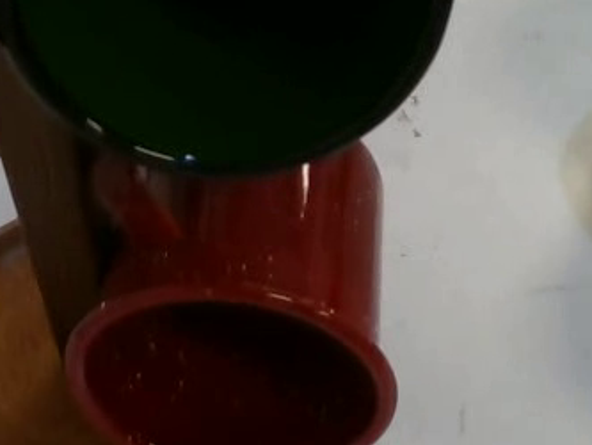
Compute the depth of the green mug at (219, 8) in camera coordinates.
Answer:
around 26.8 cm
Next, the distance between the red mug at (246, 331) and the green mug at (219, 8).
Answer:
around 14.5 cm
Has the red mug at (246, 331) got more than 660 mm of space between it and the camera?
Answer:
no
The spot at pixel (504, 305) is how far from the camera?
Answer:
around 44.1 cm
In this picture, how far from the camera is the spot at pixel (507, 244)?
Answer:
around 45.9 cm
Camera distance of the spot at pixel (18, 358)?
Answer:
around 39.7 cm
